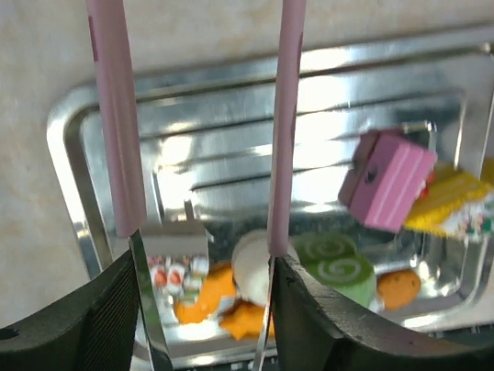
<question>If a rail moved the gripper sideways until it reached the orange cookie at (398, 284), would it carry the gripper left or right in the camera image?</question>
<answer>right</answer>
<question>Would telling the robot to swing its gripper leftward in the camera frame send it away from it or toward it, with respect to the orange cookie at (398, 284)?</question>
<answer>away from it</answer>
